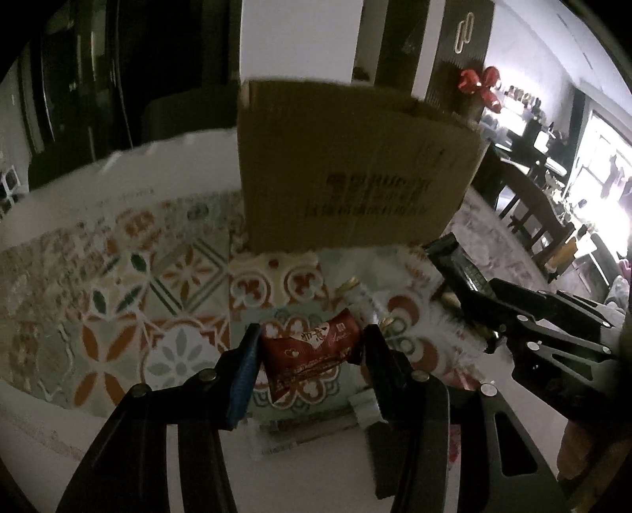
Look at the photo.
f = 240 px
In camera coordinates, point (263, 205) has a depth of 8 inches.
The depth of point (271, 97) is 9 inches.
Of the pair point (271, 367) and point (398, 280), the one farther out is point (398, 280).
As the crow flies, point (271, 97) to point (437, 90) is 98 inches.
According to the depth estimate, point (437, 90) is 66 inches from the camera.
